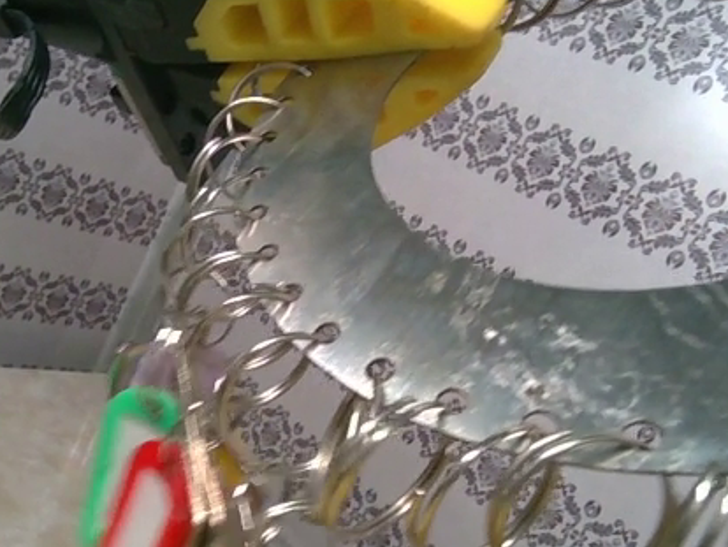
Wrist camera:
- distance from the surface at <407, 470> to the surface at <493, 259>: 23 centimeters.
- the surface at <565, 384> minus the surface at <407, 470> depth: -61 centimeters.
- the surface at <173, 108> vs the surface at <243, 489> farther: The surface at <173, 108>.
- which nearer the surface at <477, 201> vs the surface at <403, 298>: The surface at <403, 298>.
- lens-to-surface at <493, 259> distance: 70 centimeters.
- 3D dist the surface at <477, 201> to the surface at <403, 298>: 62 centimeters.
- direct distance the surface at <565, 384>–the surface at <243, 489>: 5 centimeters.
